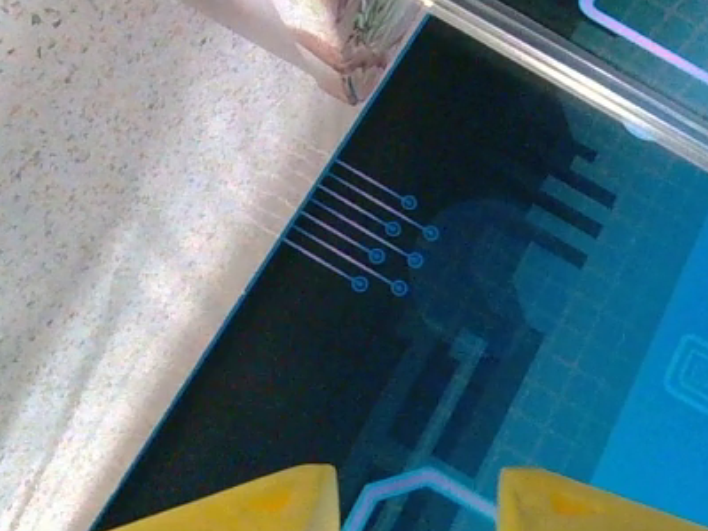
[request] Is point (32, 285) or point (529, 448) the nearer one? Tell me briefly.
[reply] Point (32, 285) is nearer the lens.
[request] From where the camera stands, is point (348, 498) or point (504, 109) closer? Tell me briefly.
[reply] Point (348, 498) is closest.
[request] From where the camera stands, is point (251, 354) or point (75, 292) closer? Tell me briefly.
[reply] Point (75, 292) is closest.
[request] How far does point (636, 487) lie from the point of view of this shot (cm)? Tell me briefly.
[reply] Somewhere near 71.6 centimeters.
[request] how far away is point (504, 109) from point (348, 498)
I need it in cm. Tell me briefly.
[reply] Just about 47.7 centimeters.
